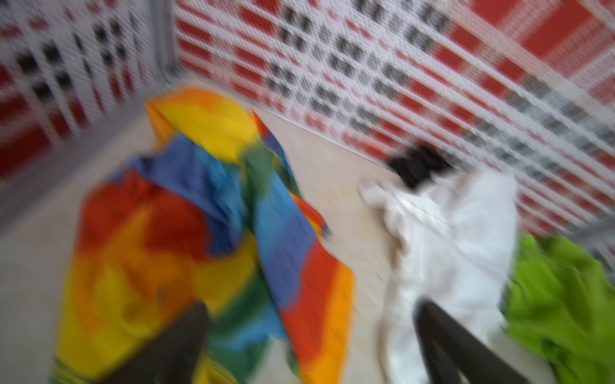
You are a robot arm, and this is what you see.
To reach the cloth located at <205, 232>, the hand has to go left.
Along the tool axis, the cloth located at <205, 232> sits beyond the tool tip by 116 millimeters.
